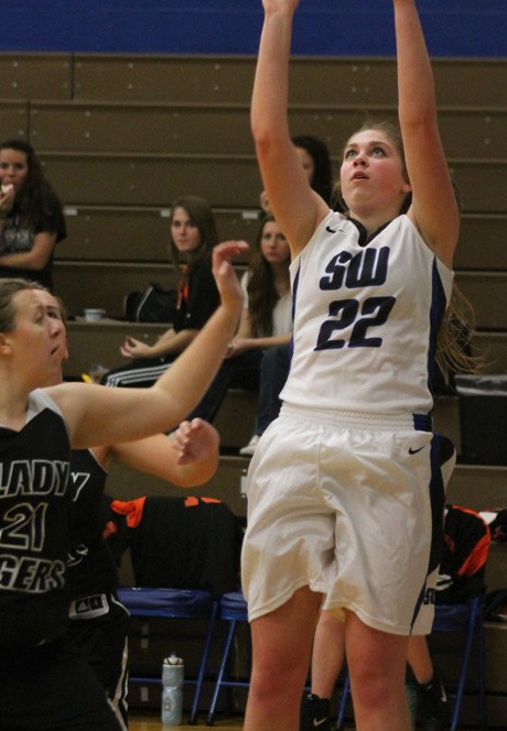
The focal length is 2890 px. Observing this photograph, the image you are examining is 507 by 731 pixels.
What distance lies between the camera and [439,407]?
51.8 ft

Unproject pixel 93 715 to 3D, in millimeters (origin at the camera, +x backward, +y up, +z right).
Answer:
(-5797, -701, -321)

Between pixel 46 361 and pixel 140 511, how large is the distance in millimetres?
7797

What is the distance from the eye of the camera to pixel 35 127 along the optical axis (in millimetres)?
19453

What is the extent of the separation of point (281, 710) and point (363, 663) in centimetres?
24

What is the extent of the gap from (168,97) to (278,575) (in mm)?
13094

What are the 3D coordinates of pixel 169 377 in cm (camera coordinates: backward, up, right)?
(-641, -3, -19)

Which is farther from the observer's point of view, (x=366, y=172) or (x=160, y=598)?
(x=160, y=598)

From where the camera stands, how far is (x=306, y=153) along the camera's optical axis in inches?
576

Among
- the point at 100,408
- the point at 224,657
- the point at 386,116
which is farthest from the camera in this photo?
the point at 386,116

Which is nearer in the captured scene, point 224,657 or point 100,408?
point 100,408

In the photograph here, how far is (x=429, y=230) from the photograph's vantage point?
7167mm

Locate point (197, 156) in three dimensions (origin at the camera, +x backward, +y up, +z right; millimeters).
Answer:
(-18775, 1355, -361)

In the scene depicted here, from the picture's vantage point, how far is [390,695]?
667 centimetres

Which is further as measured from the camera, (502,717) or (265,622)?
(502,717)

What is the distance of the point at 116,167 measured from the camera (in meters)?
19.1

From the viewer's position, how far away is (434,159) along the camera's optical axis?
7.04 m

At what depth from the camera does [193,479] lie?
6.60 meters

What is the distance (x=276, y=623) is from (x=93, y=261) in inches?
476

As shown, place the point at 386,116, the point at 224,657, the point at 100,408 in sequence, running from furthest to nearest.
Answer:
1. the point at 386,116
2. the point at 224,657
3. the point at 100,408

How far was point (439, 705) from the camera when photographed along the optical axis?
1286 cm

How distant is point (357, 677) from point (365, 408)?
64 cm

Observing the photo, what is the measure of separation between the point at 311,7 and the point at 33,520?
14459 millimetres
